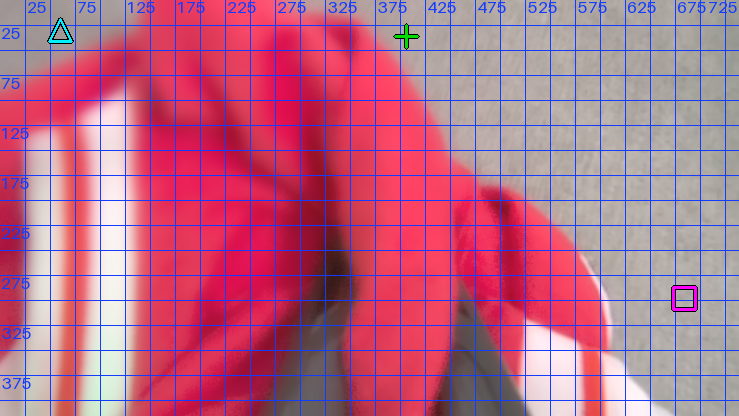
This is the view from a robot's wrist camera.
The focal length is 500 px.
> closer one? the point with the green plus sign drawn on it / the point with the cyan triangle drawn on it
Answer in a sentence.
Going with the point with the cyan triangle drawn on it.
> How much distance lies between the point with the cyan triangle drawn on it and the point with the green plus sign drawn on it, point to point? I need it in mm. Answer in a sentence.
It comes to 77 mm.
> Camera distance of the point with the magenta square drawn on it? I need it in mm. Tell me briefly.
139 mm from the camera.
